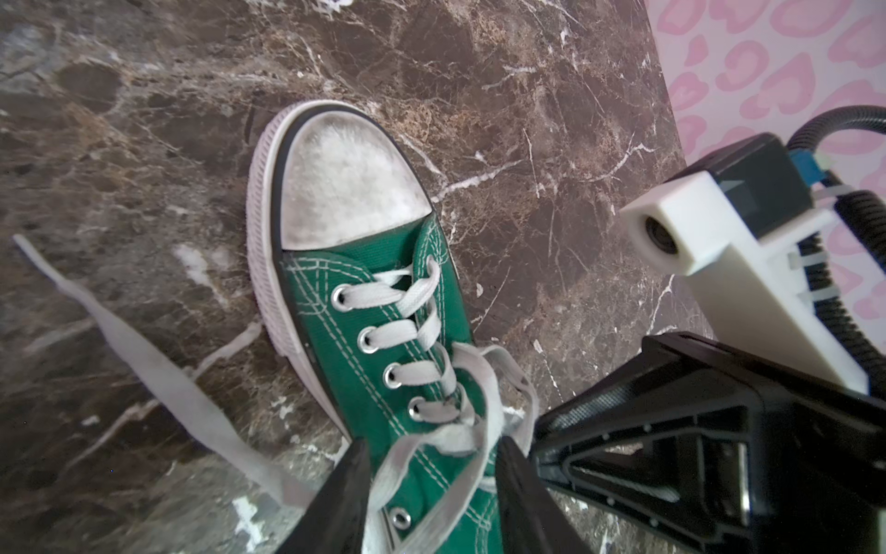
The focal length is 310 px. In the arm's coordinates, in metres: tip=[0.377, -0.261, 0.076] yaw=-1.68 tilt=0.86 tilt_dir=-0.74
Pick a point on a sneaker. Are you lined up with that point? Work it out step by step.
Sneaker: at (352, 268)
Going straight down, the gripper lands at: (381, 432)
Gap right in the image: about -0.017 m
Gap up in the image: about 0.057 m
Image right, in the arm's axes = (cos(yaw), sin(yaw)) = (cos(-1.68), sin(-1.68)) = (-0.109, -0.994)
Image up, in the arm's axes = (-sin(yaw), cos(yaw)) = (0.994, -0.109)
Move = gap right * image right + gap up * image up = -0.017 * (-0.109, -0.994) + 0.057 * (0.994, -0.109) = (0.059, 0.011) m
Goal = tip + move = (0.377, -0.261) + (0.059, 0.011) = (0.436, -0.250) m
Length of the move = sqrt(0.059^2 + 0.011^2) = 0.060 m
Lined up (within 0.02 m)? 0.060 >= 0.02, so no
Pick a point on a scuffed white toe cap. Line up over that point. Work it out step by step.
Scuffed white toe cap: at (352, 193)
Going straight down, the gripper lands at: (381, 432)
Gap right in the image: about -0.019 m
Gap up in the image: about 0.084 m
Image right, in the arm's axes = (cos(yaw), sin(yaw)) = (cos(-1.68), sin(-1.68)) = (-0.109, -0.994)
Image up, in the arm's axes = (-sin(yaw), cos(yaw)) = (0.994, -0.109)
Move = gap right * image right + gap up * image up = -0.019 * (-0.109, -0.994) + 0.084 * (0.994, -0.109) = (0.086, 0.010) m
Goal = tip + move = (0.377, -0.261) + (0.086, 0.010) = (0.463, -0.251) m
Length of the move = sqrt(0.086^2 + 0.010^2) = 0.087 m
Lined up before moving (within 0.02 m)? 0.087 >= 0.02, so no
